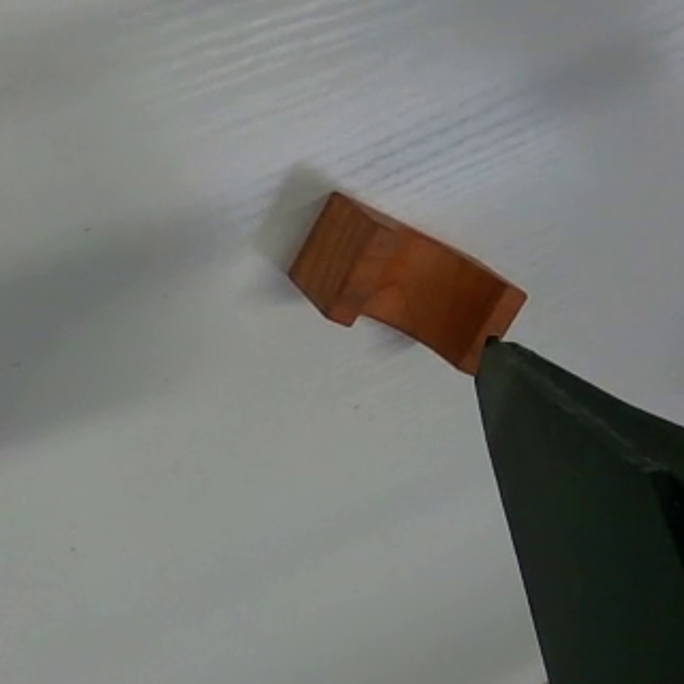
(1) What is the projected distance from the fingertips to the glossy reddish-brown arched block along the approach direction, in centimeters? Use a full sentence.
Solution: The approach depth from the fingertips to the glossy reddish-brown arched block is about 7.3 cm.
(2) Which way is the glossy reddish-brown arched block, left or right of the gripper jaws? Use a full sentence.
Solution: The glossy reddish-brown arched block is positioned to the gripper's right.
